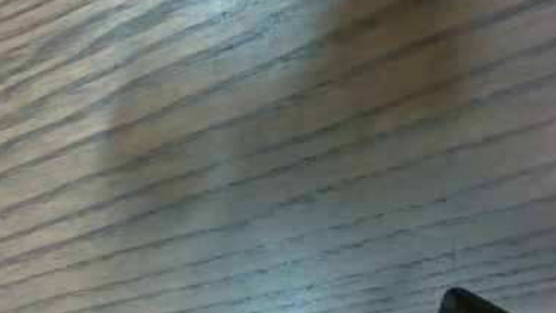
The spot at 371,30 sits 12.7 cm from the camera.
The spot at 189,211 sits 15.0 cm from the camera.
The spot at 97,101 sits 14.0 cm from the camera.
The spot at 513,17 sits 12.4 cm from the camera.
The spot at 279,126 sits 13.8 cm from the camera.
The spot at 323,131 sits 13.7 cm from the camera.
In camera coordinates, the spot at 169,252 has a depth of 15.6 cm.
